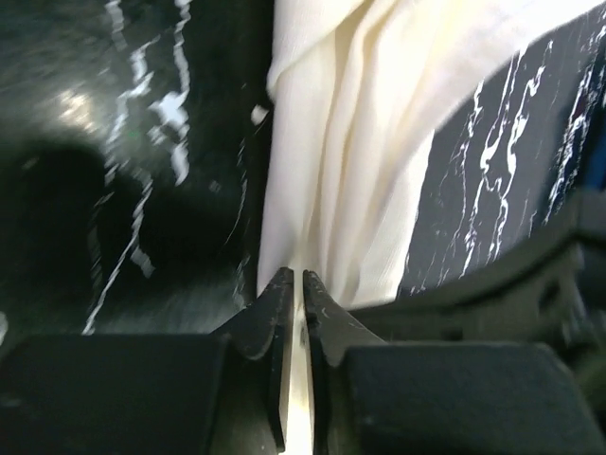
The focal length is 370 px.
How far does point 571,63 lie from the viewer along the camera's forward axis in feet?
0.986

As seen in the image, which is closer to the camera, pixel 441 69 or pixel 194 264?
pixel 194 264

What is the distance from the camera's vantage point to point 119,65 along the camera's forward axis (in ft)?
0.321

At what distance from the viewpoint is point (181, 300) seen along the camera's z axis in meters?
0.132

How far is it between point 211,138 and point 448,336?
0.316ft

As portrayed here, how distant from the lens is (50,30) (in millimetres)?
87

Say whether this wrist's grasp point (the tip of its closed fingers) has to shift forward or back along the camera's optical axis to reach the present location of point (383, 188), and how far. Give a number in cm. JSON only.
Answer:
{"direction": "forward", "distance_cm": 2.0}

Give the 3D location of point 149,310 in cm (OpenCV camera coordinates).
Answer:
(-5.3, 2.7, 12.5)

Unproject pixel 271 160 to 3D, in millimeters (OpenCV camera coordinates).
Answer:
(-12, -26, 137)

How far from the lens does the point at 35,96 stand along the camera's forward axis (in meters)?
0.089

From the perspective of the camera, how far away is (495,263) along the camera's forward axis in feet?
0.375

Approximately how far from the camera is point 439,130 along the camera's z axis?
0.206m

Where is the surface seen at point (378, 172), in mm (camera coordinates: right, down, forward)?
(33, -26, 165)

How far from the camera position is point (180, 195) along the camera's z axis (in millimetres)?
120

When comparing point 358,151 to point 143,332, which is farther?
point 358,151

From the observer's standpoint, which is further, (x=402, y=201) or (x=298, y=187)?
(x=402, y=201)

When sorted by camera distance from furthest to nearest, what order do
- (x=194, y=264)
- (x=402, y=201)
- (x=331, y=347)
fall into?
(x=402, y=201), (x=194, y=264), (x=331, y=347)

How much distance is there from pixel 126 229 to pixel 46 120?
0.117ft

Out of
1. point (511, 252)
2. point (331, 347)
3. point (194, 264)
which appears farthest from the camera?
point (194, 264)

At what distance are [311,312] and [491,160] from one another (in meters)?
0.219

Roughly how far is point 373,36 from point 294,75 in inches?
1.63

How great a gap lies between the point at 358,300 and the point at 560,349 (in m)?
0.108

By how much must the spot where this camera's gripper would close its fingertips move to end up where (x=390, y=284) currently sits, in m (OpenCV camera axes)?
(0.045, 0.008, 0.036)

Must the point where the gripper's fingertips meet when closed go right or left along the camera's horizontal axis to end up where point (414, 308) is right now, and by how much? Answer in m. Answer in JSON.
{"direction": "right", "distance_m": 0.041}

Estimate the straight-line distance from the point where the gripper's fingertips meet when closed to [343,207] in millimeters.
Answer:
36

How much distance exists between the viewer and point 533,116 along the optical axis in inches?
11.17

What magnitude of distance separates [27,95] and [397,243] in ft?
0.493
